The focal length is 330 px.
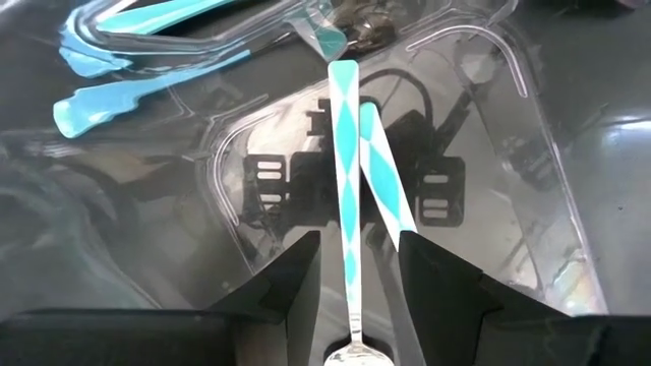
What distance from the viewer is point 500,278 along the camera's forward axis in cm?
15.2

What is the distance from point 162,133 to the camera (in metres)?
0.15

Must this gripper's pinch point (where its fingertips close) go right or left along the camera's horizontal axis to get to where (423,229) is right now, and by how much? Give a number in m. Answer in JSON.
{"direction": "right", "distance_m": 0.034}

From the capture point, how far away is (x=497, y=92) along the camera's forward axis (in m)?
0.14

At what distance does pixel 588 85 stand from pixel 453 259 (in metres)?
0.12

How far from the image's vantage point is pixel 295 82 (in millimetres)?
140

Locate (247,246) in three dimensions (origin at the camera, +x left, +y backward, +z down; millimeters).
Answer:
(38, -155, 28)

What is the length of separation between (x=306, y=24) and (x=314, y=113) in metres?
0.04

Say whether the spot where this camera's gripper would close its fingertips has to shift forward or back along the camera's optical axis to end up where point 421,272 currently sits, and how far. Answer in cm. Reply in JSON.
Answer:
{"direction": "back", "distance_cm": 2.4}

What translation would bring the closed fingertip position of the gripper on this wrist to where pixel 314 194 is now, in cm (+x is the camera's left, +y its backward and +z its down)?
(1.6, -3.8, -1.5)

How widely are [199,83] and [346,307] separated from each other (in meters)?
0.12

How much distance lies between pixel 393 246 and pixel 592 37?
0.397ft

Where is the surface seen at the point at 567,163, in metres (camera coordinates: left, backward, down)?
(-0.105, -0.144, -0.010)

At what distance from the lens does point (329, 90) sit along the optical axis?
0.448ft

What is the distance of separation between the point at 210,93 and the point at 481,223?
5.25 inches

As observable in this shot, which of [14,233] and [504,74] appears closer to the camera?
[504,74]

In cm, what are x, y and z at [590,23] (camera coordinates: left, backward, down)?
(-10.8, -13.4, -6.7)

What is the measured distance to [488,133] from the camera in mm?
141

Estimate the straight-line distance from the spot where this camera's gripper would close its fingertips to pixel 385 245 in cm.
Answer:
4.2

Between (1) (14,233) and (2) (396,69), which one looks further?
(1) (14,233)

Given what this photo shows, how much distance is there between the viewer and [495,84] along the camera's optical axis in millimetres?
138

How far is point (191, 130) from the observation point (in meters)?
0.15

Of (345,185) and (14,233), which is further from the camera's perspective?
(14,233)

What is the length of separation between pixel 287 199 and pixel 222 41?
73mm

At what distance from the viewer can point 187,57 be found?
0.455ft
